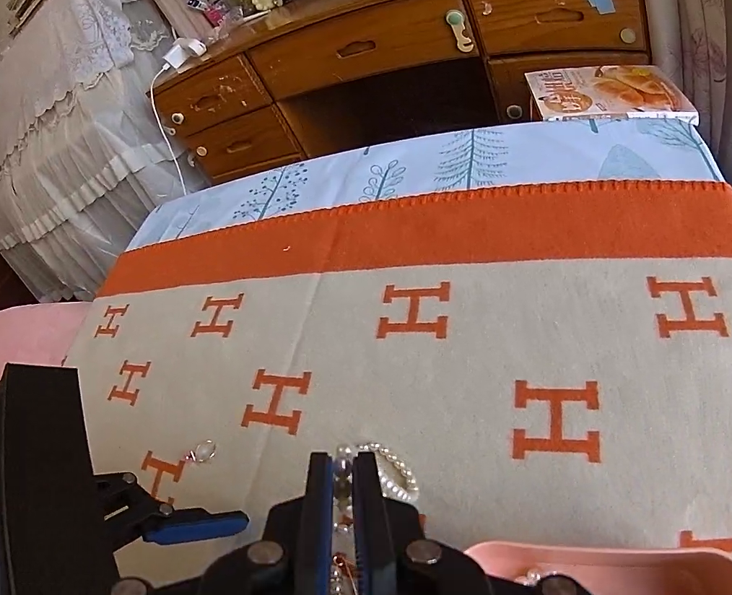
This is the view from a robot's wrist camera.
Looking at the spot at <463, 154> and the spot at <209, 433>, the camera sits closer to the spot at <209, 433>.
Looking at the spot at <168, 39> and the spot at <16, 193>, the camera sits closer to the spot at <168, 39>.
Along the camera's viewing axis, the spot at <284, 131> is 104.3 cm out.
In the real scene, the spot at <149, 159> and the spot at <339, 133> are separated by 56.3 cm, point to point.
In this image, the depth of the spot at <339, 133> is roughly 114.3 cm.
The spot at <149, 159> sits 115.2 cm from the camera.
